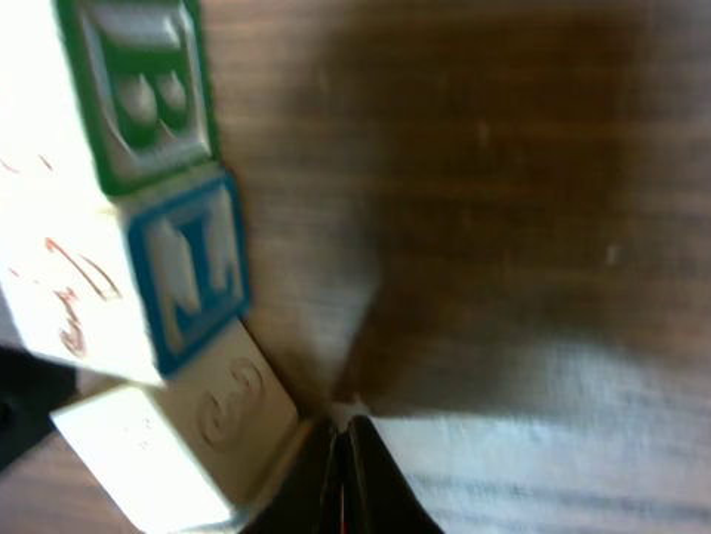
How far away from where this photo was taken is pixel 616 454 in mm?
88

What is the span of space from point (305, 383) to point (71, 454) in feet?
0.33

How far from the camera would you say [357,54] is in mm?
74

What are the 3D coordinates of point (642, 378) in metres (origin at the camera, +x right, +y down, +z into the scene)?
(0.048, 0.019, 0.081)

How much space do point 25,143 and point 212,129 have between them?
30 millimetres

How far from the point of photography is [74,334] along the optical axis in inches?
3.02

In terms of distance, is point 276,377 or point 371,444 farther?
point 276,377

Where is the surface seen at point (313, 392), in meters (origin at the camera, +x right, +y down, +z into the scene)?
(-0.009, 0.028, 0.106)

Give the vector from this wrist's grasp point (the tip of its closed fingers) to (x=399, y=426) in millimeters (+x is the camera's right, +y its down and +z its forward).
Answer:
(13, -1, 7)

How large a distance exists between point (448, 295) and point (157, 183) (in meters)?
0.05

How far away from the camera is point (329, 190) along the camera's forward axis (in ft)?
0.28

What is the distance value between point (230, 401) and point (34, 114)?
0.06 m

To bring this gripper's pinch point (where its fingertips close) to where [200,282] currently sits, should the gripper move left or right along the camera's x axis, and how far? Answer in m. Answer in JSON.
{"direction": "left", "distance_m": 0.023}

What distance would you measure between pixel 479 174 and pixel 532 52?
0.060 ft

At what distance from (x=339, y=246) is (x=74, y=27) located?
5.2 cm

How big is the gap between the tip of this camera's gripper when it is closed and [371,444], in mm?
19

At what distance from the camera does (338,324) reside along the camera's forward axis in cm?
9.6

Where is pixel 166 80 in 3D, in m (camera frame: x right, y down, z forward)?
(-0.029, -0.029, 0.073)

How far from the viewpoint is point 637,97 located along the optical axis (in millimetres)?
65

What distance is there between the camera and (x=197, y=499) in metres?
0.09

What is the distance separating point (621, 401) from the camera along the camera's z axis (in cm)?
8.4

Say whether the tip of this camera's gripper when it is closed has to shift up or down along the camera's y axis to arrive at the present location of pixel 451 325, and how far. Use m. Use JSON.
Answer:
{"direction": "up", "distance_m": 0.024}

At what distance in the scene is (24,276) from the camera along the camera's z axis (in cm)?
7.5
